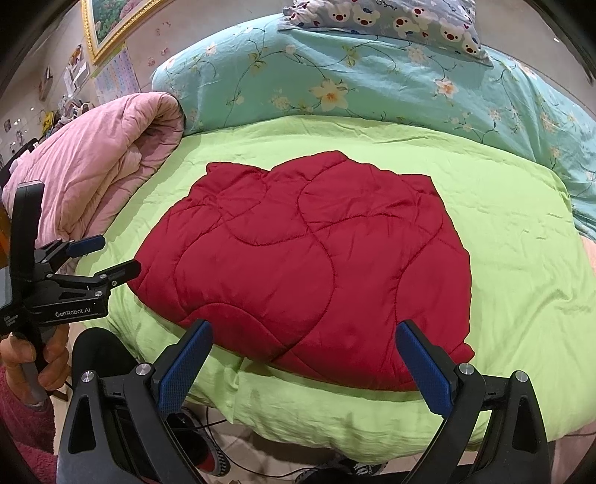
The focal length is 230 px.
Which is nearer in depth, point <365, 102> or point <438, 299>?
point <438, 299>

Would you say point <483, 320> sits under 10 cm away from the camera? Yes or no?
no

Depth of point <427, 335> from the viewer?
17.6 cm

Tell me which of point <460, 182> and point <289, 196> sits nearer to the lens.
point <289, 196>

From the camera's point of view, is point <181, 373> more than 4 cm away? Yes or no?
yes

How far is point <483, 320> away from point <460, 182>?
31.8 cm

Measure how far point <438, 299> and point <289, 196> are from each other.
22.1 cm

